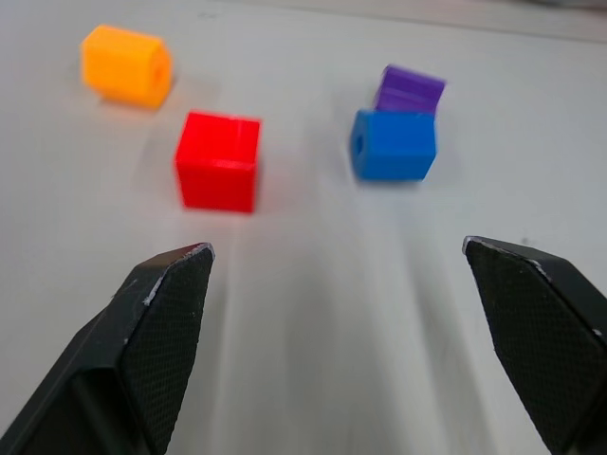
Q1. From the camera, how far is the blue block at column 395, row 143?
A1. 16.2 cm from the camera.

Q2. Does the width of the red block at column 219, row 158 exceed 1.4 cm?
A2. yes

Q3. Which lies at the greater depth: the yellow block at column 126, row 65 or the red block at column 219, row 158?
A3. My answer is the yellow block.

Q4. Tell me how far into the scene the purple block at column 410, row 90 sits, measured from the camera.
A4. Estimated at 18.7 cm.

